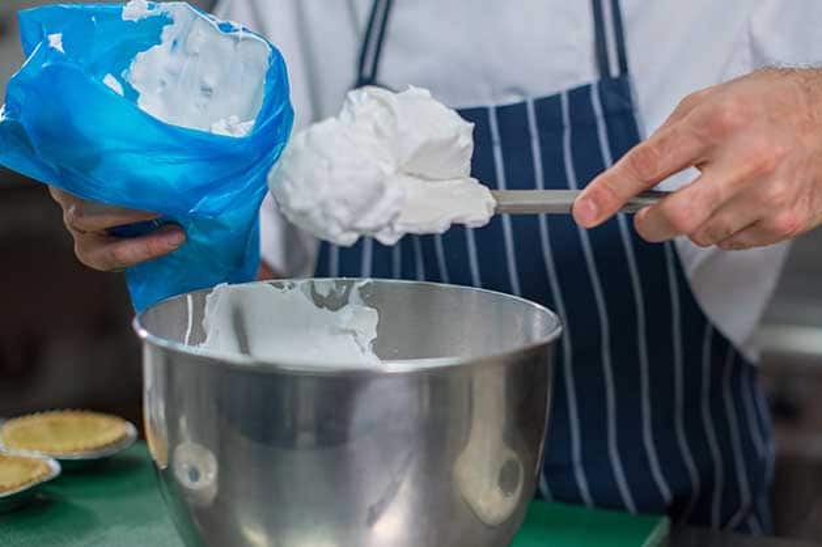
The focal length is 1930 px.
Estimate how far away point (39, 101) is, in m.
1.23
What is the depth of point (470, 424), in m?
1.08
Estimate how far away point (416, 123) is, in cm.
121.9
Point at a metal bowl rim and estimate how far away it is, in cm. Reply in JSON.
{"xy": [351, 372], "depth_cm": 103.6}
